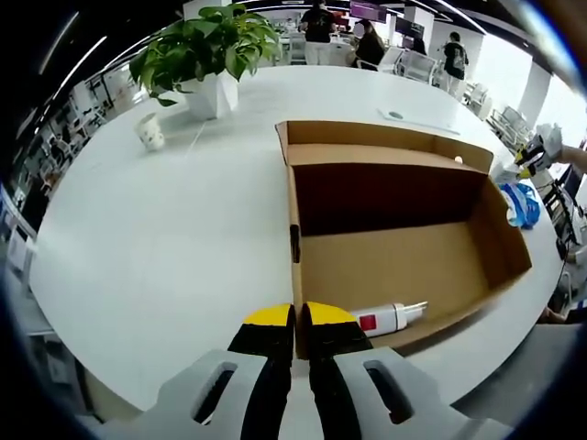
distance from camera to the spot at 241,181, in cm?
28.3cm

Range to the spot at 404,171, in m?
0.177m

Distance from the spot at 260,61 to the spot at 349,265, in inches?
123.9in

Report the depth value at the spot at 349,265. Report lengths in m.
0.206m

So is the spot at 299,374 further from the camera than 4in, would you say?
yes

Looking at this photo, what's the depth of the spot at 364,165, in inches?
6.7in

